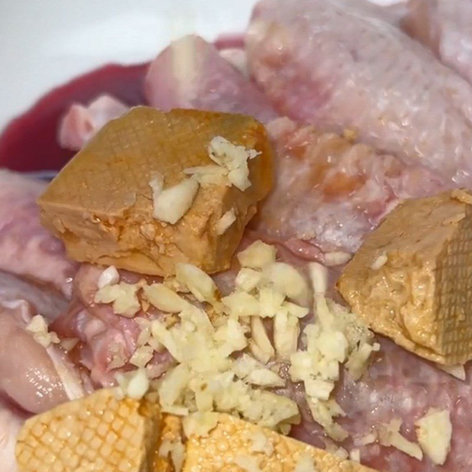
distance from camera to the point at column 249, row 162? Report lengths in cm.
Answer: 18.3 cm
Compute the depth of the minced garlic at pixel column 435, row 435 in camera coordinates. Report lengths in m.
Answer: 0.174 m
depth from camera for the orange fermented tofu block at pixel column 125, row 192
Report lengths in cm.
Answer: 17.8 cm
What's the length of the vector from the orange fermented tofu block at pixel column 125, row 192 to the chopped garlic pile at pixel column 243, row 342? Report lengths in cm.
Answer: 3.2 cm
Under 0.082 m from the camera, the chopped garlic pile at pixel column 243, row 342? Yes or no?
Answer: no
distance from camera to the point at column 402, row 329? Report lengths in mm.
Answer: 171 mm
